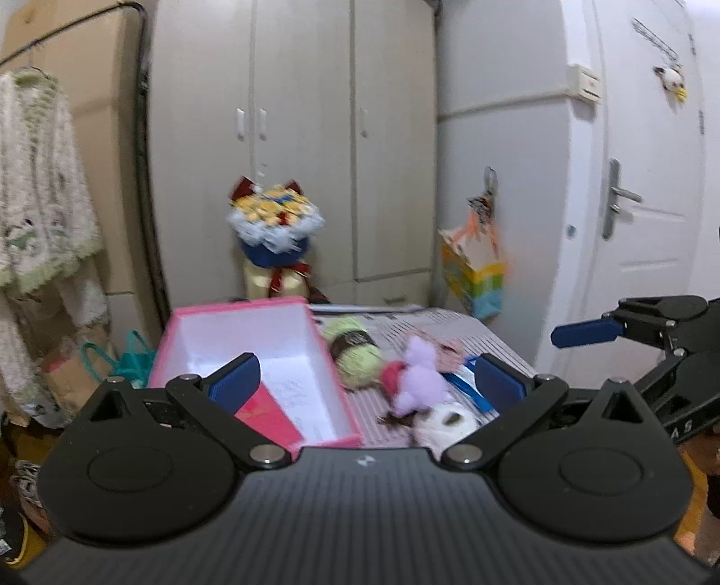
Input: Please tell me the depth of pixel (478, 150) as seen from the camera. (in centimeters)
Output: 104.6 centimeters.
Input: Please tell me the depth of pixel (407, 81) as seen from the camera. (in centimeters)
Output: 111.1 centimeters.
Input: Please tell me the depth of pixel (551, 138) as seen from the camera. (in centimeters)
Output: 71.4 centimeters.
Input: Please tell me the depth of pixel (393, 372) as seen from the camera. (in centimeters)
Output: 43.9 centimeters.
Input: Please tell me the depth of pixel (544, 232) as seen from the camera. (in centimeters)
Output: 80.0 centimeters.
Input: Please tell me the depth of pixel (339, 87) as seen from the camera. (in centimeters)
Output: 103.6 centimeters.
